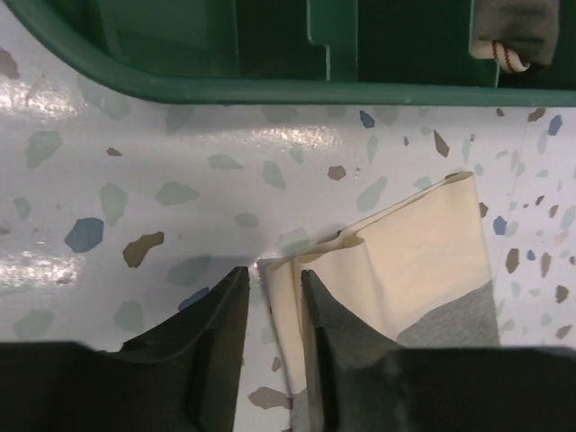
Say left or right: where is the gripper relative to the green tray at (171,51) in the picture? right
Would the fingertips go beyond being level with the green tray at (171,51) if the gripper moved 0.04 metres the way it points? no
Seen in this image, does the gripper lie right or left of the cloth at (409,267)? left
The cloth at (409,267) remains still. In the picture, must the green tray at (171,51) travel down or up to get to it? down
With the cloth at (409,267) as the destination, does the green tray at (171,51) travel closer to the camera or farther from the camera? farther
